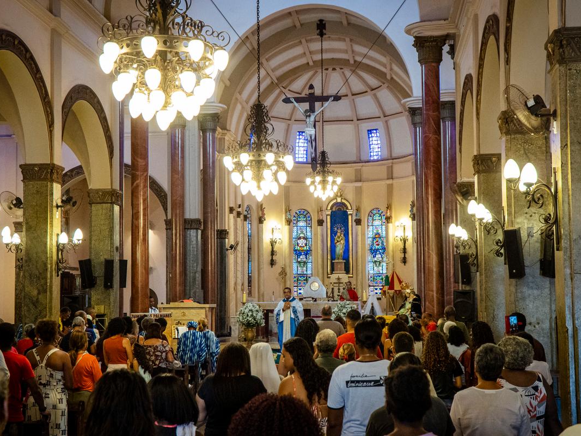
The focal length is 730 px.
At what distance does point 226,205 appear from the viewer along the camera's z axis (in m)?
26.3

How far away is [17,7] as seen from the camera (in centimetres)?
1179

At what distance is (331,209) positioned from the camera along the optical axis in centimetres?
3319

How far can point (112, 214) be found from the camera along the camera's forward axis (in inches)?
620

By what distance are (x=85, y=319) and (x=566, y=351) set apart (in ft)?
23.9

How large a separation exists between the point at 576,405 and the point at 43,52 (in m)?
10.5

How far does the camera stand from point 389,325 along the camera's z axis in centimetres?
769

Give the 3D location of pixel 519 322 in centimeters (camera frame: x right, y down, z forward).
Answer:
(254, 117, 813)

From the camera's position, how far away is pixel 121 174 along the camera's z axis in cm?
1644

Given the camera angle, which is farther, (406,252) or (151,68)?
(406,252)

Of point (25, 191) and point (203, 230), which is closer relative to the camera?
point (25, 191)

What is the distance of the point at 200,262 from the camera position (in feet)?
72.1

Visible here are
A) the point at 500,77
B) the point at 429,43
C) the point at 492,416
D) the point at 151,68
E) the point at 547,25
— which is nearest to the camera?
the point at 492,416

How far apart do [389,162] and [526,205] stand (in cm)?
2283

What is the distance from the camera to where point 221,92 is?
23430 mm

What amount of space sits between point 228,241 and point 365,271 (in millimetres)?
8845

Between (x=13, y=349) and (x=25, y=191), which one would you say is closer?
(x=13, y=349)

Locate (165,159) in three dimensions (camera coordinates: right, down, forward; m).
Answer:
(-4.10, -1.90, 23.91)

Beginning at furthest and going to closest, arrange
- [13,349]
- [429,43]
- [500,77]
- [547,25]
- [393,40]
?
1. [393,40]
2. [429,43]
3. [500,77]
4. [547,25]
5. [13,349]

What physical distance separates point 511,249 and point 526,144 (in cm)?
150

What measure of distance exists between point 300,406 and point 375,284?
30104 mm

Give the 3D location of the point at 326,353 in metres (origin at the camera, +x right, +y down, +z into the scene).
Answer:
(0.29, 1.09, 5.89)

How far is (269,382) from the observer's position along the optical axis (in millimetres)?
5917
